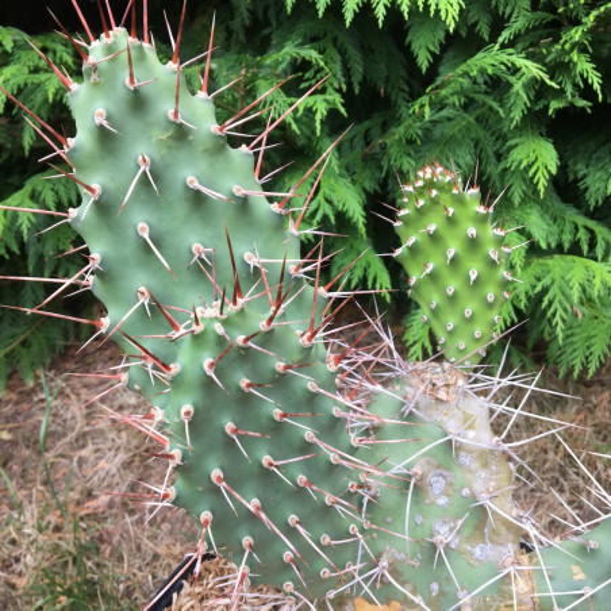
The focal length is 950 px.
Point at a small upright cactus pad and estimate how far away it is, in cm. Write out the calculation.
Location: (453, 261)
Edges: (429, 165), (475, 362)
Apparent size = sqrt((475 - 429)^2 + (362 - 165)^2) = 202 px
True size ≈ 7.8 cm
Distance from the camera = focal length * true size / apparent size = 950 * 7.8 / 202 = 36.7 cm
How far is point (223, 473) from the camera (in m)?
0.29
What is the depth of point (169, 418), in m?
0.28
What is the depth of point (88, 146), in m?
0.30
